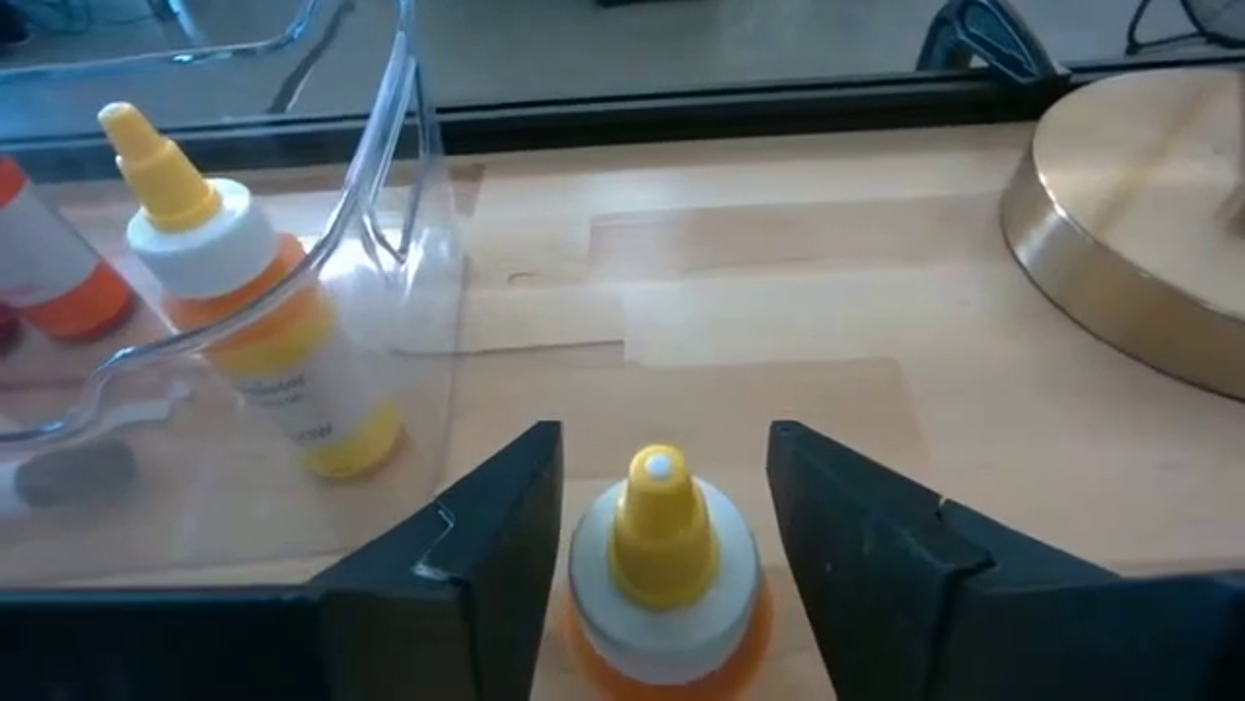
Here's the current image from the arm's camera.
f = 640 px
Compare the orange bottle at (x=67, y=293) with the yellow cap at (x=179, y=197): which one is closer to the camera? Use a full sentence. The orange bottle at (x=67, y=293) and the yellow cap at (x=179, y=197) differ in depth, and the closer of them is the yellow cap.
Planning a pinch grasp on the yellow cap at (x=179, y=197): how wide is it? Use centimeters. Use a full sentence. Edge to edge, the yellow cap at (x=179, y=197) spans 1.2 cm.
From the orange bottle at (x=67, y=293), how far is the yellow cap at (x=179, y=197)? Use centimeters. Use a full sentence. The orange bottle at (x=67, y=293) and the yellow cap at (x=179, y=197) are 15.5 cm apart.
